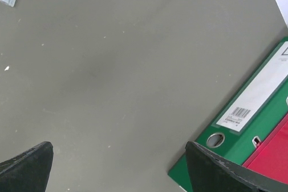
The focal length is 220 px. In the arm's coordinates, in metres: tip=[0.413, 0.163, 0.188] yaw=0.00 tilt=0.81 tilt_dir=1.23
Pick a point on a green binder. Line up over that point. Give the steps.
Green binder: pixel (249, 120)
Going straight down, the gripper lands at: (79, 116)
Gap right in the image: about 0.233 m
Gap up in the image: about -0.006 m
Image right, in the arm's axes = (cos(yaw), sin(yaw)) = (cos(0.00), sin(0.00)) = (1.000, 0.000)
Image up, in the arm's axes = (-sin(yaw), cos(yaw)) = (0.000, 1.000)
Move = gap right * image right + gap up * image up = 0.233 * (1.000, 0.000) + (-0.006) * (0.000, 1.000) = (0.233, -0.006) m
New position = tip + move = (0.413, 0.163) + (0.233, -0.006) = (0.646, 0.157) m
Length of the move = sqrt(0.233^2 + (-0.006)^2) = 0.233 m
Lined up to begin with (within 0.02 m)? 0.233 >= 0.02, so no
